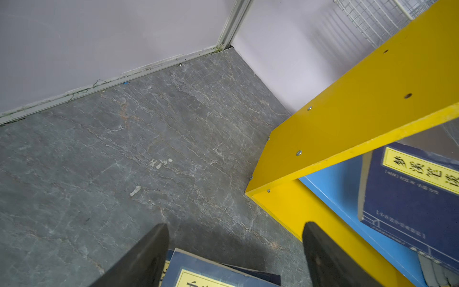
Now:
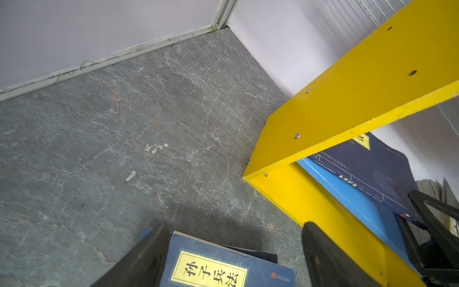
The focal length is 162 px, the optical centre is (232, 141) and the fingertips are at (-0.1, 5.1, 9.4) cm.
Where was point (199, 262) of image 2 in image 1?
[200, 281]
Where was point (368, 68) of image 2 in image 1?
[366, 89]
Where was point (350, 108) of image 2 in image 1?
[349, 128]
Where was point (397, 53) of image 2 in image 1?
[393, 76]
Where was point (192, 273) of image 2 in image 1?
out of view
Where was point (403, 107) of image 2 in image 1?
[400, 129]
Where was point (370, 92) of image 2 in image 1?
[368, 112]
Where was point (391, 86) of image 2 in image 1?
[389, 108]
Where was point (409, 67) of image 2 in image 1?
[405, 90]
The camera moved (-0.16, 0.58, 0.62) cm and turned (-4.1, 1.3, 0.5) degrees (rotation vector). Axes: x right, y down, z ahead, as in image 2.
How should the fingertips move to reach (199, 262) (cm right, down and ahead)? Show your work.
Match in image 1: (200, 281)
Lens distortion: small
With the camera's turn undone = (200, 281) rotated by (4.1, -1.3, -0.5) degrees = (199, 263)
Shift in y = 263 − 262 = 1 px, too small to triangulate
Depth by eye ≈ 19.8 cm
Right of the camera ≈ -4.0 cm
Down from the camera ≈ 13.9 cm
Offset = (right, down, depth) − fingertips = (-4.0, 13.9, 19.8) − (-0.1, 5.1, 9.4) = (-3.9, 8.8, 10.4) cm
Between the fingers? no
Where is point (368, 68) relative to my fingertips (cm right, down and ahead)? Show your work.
Match in image 1: (366, 89)
Lens distortion: small
With the camera's turn undone = (366, 89) rotated by (4.1, -1.3, -0.5) degrees = (363, 76)
Shift in y = 76 − 68 = 8 px, too small to triangulate
Depth by eye ≈ 20.7 cm
Right of the camera ≈ 17.5 cm
Down from the camera ≈ -8.7 cm
Offset = (right, down, depth) − fingertips = (17.5, -8.7, 20.7) − (-0.1, 5.1, 9.4) = (17.6, -13.8, 11.3) cm
Between the fingers? no
